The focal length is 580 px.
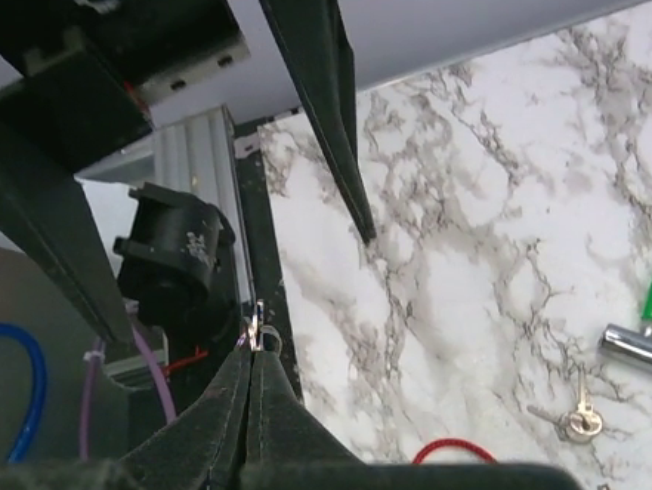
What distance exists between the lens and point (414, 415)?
43.5 cm

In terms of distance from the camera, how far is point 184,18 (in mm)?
199

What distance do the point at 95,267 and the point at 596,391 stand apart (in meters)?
0.363

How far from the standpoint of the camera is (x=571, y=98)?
0.587m

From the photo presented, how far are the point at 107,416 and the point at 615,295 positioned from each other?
428 millimetres

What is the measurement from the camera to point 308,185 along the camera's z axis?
0.597 meters

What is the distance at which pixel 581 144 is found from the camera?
551 mm

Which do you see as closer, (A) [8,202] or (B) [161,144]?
(A) [8,202]

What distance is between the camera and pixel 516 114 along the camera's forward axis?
590 millimetres

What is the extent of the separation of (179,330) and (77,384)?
0.125m

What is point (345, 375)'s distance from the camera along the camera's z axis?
0.466m

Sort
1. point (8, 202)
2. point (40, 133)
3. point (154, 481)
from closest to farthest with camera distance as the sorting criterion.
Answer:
point (154, 481) < point (8, 202) < point (40, 133)

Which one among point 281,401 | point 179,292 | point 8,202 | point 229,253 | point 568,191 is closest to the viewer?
point 281,401

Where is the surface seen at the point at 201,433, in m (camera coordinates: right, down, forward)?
(-0.020, 0.029, 0.088)

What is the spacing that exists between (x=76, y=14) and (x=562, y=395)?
0.390 m

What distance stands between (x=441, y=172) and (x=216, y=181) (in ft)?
0.774

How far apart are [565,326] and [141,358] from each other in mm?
350

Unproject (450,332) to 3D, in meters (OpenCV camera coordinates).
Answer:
(0.098, 0.070, 0.469)

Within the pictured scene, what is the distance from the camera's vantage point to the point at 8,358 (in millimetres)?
545

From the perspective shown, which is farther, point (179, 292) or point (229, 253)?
point (229, 253)

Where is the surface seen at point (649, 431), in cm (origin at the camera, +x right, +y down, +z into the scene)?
(21.7, 12.5, 39.6)

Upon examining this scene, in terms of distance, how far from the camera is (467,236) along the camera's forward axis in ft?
1.704
